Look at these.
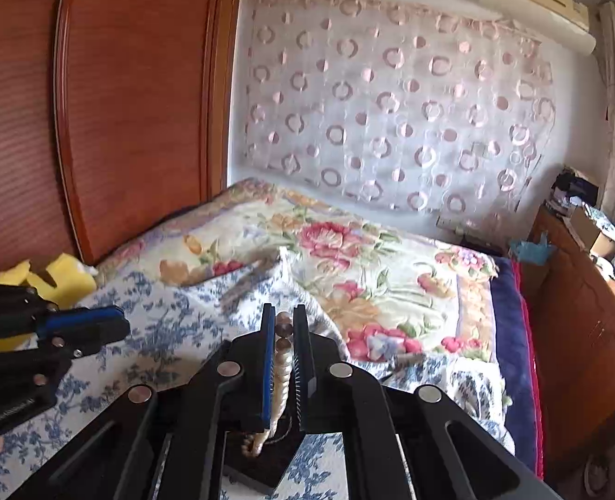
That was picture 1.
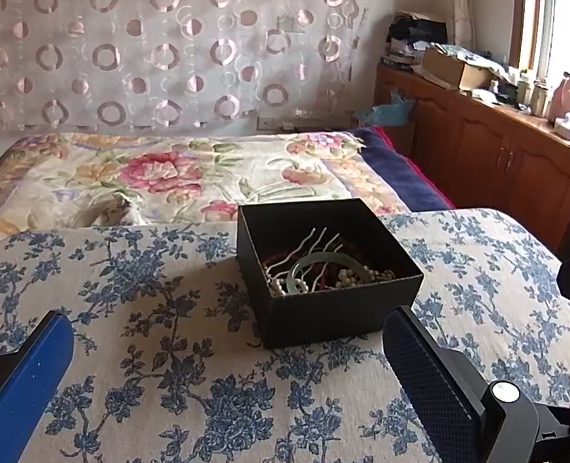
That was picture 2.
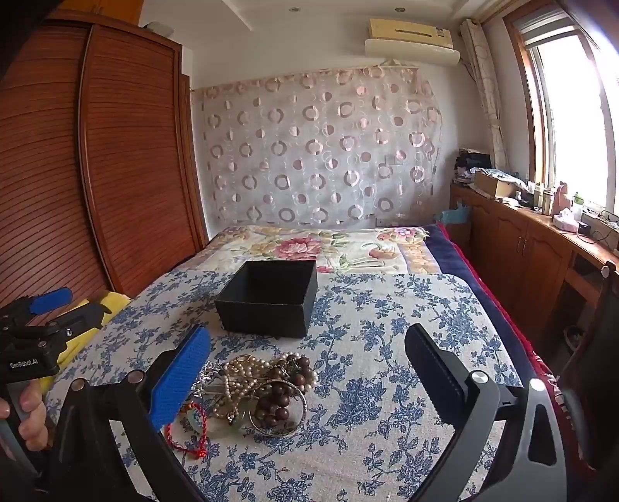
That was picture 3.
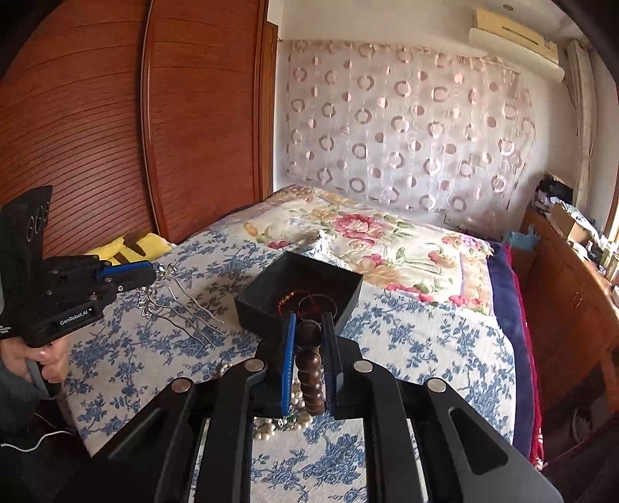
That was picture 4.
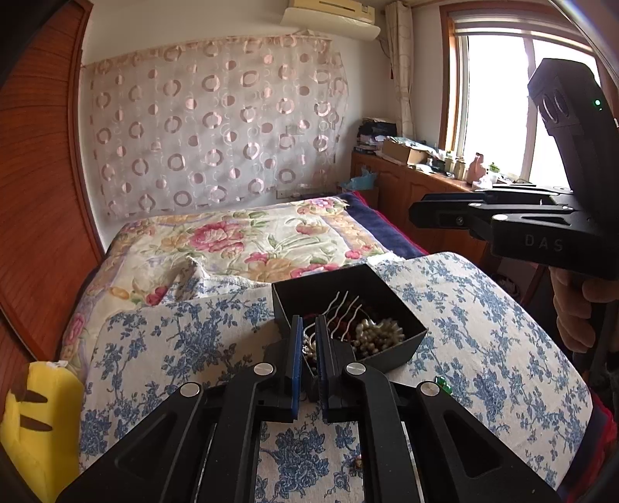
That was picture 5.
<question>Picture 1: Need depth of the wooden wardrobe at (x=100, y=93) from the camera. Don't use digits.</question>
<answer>sixty-two centimetres</answer>
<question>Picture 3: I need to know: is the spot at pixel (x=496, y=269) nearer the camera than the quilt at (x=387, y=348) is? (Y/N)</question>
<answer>N</answer>
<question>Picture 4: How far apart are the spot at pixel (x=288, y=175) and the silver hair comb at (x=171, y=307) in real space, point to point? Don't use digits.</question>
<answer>two hundred twenty-three centimetres</answer>
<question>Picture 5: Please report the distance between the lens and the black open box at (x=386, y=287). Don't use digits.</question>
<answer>twenty-seven centimetres</answer>
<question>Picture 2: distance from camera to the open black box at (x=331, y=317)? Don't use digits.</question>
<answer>twenty-eight centimetres</answer>
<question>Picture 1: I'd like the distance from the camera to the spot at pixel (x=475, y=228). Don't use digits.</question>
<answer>one hundred eighty centimetres</answer>
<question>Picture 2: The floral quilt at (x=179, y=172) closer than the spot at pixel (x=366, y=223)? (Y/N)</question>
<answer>N</answer>
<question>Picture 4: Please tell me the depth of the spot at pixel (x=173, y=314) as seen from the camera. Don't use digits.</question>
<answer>thirty-two centimetres</answer>
